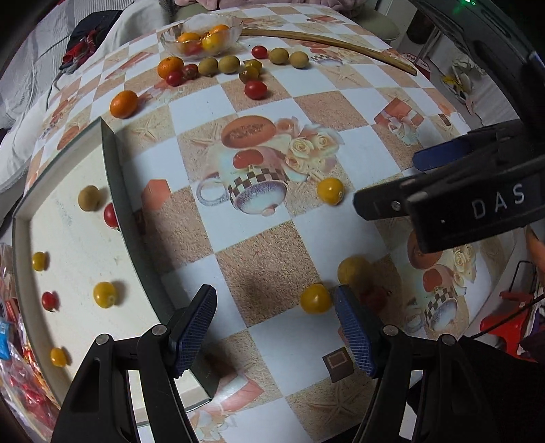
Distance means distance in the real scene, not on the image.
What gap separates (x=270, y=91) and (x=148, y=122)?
0.474 ft

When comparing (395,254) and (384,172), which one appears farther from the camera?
(384,172)

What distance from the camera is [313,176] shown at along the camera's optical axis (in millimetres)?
179

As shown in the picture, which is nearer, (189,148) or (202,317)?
(202,317)

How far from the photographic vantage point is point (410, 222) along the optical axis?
17.1cm

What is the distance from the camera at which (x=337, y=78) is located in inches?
8.95

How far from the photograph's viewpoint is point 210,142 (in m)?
0.185

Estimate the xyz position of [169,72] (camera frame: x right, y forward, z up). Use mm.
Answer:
(-133, 201, 195)

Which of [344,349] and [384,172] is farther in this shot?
[384,172]

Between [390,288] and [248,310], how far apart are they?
4.60 inches

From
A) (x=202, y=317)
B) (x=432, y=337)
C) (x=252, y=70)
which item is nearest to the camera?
(x=202, y=317)

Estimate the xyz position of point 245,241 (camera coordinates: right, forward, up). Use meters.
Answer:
(-0.020, 0.159, -0.015)

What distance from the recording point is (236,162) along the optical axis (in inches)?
7.06

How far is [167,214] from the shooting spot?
163 mm

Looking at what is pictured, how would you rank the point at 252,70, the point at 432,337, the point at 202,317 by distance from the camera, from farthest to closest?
1. the point at 252,70
2. the point at 432,337
3. the point at 202,317

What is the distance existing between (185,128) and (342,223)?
0.582 feet

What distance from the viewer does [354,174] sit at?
182mm

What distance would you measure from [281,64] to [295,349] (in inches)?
12.74

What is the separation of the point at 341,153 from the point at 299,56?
0.153m

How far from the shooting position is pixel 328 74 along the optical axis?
0.752 ft

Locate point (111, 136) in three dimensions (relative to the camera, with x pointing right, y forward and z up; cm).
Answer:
(-18.4, 17.6, 10.0)

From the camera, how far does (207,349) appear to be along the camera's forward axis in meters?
0.133

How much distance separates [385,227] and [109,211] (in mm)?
236
